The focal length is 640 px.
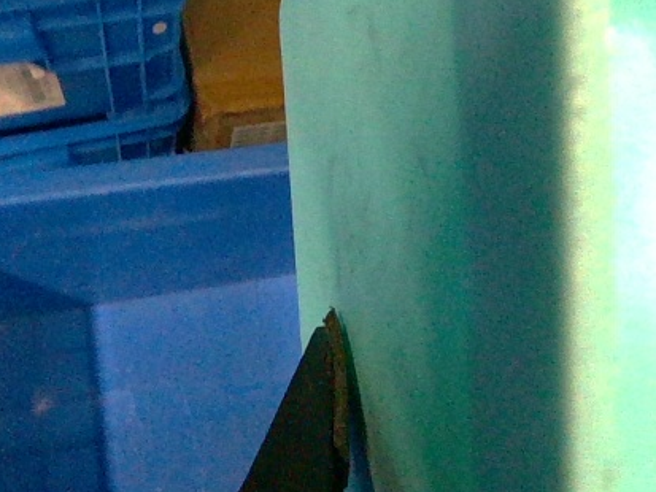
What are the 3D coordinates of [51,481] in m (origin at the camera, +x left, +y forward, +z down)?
(0.175, 0.408, 0.149)

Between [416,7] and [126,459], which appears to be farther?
[126,459]

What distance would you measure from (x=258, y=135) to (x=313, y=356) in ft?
1.560

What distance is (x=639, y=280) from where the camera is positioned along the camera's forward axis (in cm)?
16.3

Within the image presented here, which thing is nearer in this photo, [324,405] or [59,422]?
[324,405]

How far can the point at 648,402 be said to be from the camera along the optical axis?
0.164 m

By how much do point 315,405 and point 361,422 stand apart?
0.011 m

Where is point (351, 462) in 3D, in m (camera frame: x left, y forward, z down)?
(-0.003, 0.089, 0.029)

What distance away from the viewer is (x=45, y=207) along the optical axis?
0.319 metres

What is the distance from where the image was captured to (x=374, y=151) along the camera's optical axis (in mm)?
78

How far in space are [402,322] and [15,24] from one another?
0.389 m

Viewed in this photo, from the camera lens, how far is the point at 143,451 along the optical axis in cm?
42.5

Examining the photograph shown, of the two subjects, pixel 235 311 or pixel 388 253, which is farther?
pixel 235 311

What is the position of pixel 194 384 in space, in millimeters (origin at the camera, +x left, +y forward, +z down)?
(92, 445, 95)

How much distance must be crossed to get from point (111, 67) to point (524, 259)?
44.7cm

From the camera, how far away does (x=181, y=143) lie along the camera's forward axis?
569mm

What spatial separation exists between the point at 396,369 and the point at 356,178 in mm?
25

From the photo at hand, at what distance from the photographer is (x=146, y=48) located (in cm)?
43.9

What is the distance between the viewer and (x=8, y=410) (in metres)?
0.416

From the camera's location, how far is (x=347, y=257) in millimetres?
93

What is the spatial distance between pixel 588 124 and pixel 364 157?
1.50 inches
